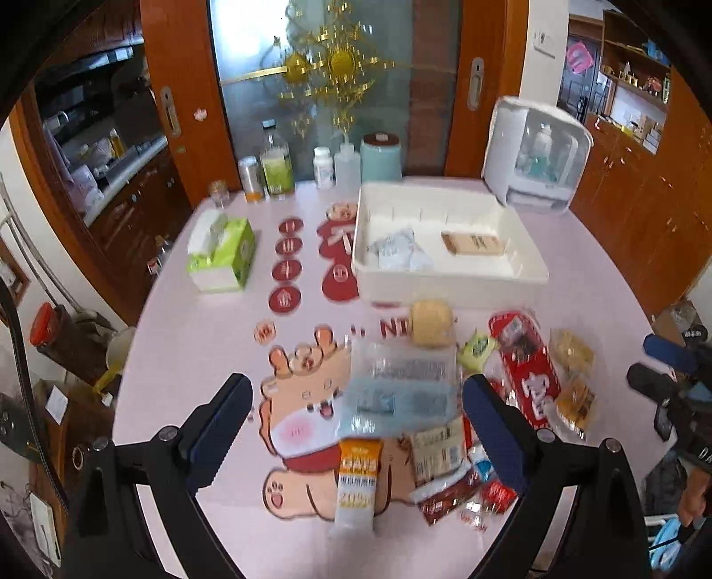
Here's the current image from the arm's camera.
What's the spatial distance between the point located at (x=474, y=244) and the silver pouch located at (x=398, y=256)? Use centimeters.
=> 18.8 centimeters
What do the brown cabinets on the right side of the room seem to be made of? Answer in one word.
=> Wood
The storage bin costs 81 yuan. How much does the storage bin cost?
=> The storage bin costs 81 yuan.
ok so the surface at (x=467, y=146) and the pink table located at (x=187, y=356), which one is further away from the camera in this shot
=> The surface at (x=467, y=146)
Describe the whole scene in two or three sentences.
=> Dark robot arms reach over a pale pink table decorated with a cartoon animal and red patterns. On the table are a white bin, several packaged items, a tissue box, and a row of bottles and containers at the back. Behind it are wooden-framed glass doors with a gold decoration, with a kitchen area to the left and wooden cabinets to the right.
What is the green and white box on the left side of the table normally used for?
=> It is normally used for holding and dispensing tissues.
